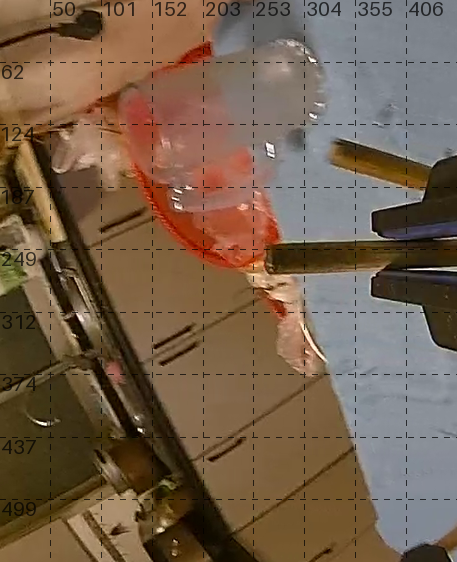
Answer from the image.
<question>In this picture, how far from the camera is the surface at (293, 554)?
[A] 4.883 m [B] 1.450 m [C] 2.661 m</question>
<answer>B</answer>
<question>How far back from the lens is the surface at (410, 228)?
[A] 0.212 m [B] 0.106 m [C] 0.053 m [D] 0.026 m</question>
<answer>B</answer>
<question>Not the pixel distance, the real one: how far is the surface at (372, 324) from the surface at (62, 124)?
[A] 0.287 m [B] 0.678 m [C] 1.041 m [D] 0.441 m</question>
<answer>C</answer>
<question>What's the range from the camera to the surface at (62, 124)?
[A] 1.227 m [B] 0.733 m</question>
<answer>A</answer>
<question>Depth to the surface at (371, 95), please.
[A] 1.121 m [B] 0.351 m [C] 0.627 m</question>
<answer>B</answer>
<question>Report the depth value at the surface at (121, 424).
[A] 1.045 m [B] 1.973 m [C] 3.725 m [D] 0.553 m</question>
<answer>B</answer>
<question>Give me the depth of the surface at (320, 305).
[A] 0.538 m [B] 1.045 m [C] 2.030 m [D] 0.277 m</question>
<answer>A</answer>
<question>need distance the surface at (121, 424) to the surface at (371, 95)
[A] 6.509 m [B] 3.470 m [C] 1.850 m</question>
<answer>C</answer>
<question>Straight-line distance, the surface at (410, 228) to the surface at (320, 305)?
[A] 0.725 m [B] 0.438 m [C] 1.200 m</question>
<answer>B</answer>
